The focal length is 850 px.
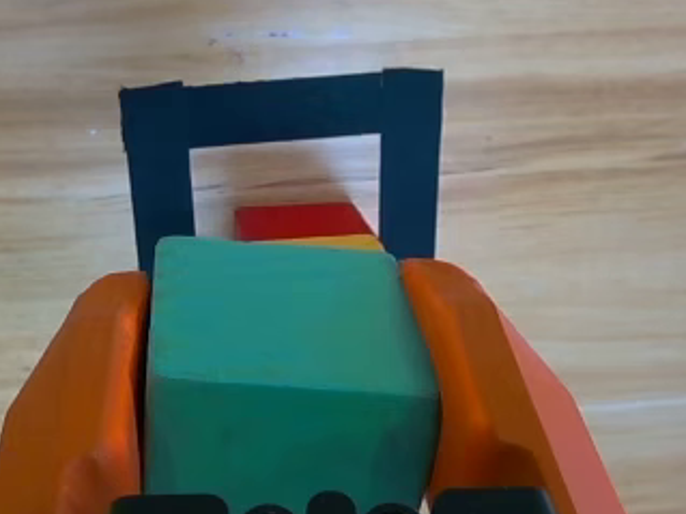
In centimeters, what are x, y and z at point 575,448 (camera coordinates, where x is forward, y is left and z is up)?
(10.3, -2.7, -2.2)

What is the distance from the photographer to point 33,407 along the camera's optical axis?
0.10 metres

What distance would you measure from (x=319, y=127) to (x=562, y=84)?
0.263ft

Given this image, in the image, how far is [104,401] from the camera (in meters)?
0.10

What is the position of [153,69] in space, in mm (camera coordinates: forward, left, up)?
(257, 59, 58)

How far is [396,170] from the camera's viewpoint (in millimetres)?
286

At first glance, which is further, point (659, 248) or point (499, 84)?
point (659, 248)

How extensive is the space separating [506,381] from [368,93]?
179 millimetres

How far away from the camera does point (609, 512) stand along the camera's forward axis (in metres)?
0.10

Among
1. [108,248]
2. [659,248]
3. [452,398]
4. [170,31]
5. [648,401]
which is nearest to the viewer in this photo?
[452,398]

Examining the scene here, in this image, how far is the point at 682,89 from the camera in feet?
0.97

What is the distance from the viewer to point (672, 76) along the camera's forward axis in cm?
29.3

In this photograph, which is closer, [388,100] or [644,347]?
[388,100]

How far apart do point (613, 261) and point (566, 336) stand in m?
0.03

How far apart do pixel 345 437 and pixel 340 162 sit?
0.18 meters

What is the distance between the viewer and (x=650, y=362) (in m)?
0.33

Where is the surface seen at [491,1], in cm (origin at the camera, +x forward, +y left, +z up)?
(27.1, -4.5, 8.0)

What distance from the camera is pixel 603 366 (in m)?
0.33

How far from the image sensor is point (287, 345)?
4.61 inches

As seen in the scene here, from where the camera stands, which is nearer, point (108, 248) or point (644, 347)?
point (108, 248)

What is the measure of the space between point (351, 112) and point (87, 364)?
0.18 m

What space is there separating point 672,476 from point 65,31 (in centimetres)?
28.6

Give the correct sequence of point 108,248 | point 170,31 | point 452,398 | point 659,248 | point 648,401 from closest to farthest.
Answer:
point 452,398 → point 170,31 → point 108,248 → point 659,248 → point 648,401
